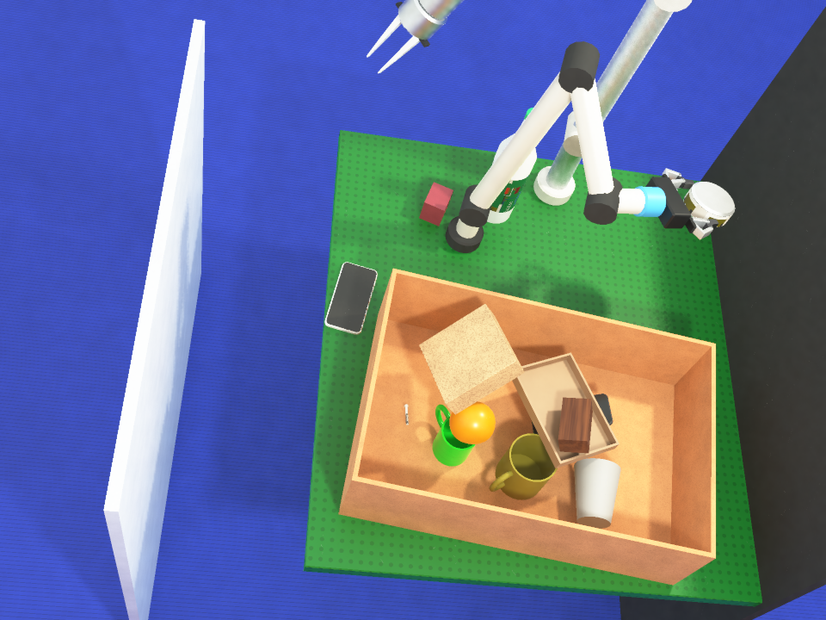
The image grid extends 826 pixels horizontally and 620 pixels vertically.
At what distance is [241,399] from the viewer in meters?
2.533

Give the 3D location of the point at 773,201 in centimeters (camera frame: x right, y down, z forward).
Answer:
(68.3, -20.6, 193.8)

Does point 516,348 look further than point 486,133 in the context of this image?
No

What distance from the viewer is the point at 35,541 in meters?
2.277

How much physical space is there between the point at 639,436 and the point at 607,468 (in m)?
0.165

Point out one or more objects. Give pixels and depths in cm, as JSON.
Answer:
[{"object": "box", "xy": [471, 359], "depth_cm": 171.3}, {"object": "block", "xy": [436, 204], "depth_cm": 202.7}]

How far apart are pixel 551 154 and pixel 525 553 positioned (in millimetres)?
1627

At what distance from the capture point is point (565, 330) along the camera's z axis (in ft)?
6.149

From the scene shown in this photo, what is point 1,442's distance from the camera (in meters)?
2.370

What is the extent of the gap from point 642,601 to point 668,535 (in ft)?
1.847

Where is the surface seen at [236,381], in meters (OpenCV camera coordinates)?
(-0.442, 0.177, 2.554)

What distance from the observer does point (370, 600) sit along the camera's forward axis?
235.1 centimetres

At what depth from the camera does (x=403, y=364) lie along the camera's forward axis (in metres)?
1.900

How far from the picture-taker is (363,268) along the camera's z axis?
1.980 meters

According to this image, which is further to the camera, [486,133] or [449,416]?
[486,133]

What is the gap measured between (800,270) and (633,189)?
1.160 ft

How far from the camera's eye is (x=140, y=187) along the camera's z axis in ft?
9.114
